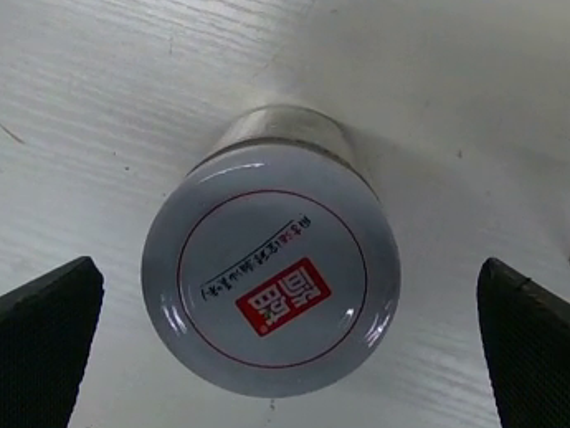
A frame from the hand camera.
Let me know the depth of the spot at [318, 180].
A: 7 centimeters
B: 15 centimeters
B: 15 centimeters
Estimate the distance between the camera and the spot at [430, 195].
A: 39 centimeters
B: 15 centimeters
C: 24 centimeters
C: 24 centimeters
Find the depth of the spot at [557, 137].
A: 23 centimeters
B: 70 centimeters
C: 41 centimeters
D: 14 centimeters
A: 23 centimeters
